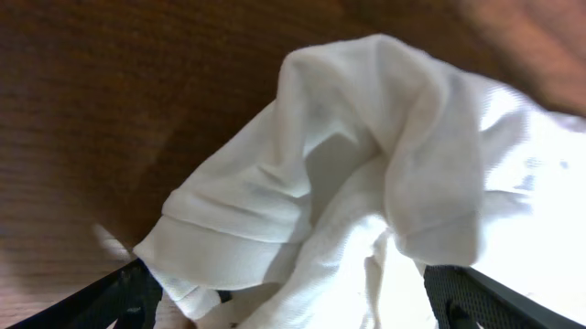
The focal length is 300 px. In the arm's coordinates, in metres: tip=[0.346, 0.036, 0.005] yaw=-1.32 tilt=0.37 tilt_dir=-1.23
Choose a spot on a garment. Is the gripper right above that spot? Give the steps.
Garment: pixel (399, 159)
Going straight down, the gripper lands at: (292, 270)
Offset right in the image ≈ 0.022 m
Offset up in the image ≈ 0.042 m
Image right, in the arm's axes = (cos(yaw), sin(yaw)) = (cos(-1.32), sin(-1.32)) = (0.248, -0.969)
Image up, in the arm's axes = (-sin(yaw), cos(yaw)) = (0.969, 0.248)
Move = offset right × image right + offset up × image up = 0.022 × (0.248, -0.969) + 0.042 × (0.969, 0.248) = (0.046, -0.011) m
Goal = tip + move = (0.346, 0.036) + (0.046, -0.011) = (0.392, 0.025) m
Length of the move = √(0.046² + (-0.011)²) = 0.047 m
Lined up (within 0.02 m)? 0.047 ≥ 0.02, so no
